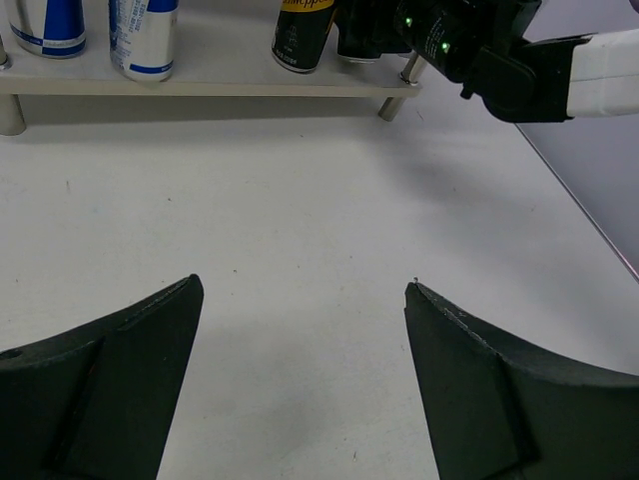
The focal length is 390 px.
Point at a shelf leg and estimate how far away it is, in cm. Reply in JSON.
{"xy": [415, 65], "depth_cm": 51.7}
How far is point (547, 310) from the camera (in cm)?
47.6
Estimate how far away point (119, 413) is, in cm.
8.9
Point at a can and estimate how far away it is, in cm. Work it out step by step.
Position in the image: (305, 22)
Endpoints: (277, 26), (325, 39)
Size in pixels = sqrt((325 - 277)^2 + (39 - 26)^2) = 50 px
Actual size ≈ 5.4 cm
Distance from the camera = focal length * actual size / size in pixels = 390 * 5.4 / 50 = 42.1 cm
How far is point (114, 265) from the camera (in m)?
0.315
